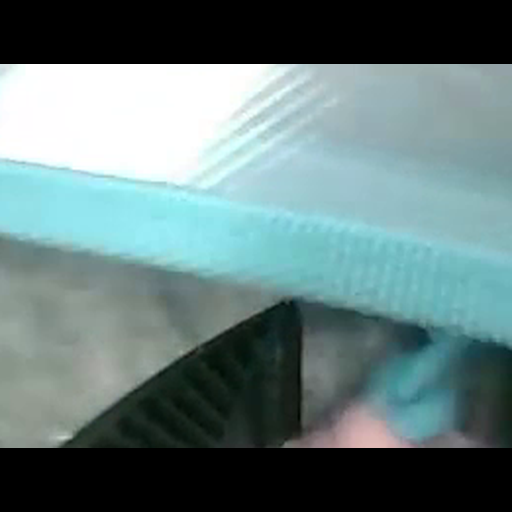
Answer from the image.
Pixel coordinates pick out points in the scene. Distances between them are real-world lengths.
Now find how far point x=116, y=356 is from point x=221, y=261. 26 mm.
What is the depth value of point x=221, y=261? 122 mm.
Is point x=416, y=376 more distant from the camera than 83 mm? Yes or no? Yes.
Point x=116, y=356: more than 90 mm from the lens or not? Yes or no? Yes.
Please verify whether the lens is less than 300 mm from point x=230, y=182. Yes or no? Yes.
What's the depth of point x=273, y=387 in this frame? 121 mm.
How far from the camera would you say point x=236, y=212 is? 119 mm.
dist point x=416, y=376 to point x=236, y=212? 33 mm.
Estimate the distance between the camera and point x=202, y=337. 133 mm.
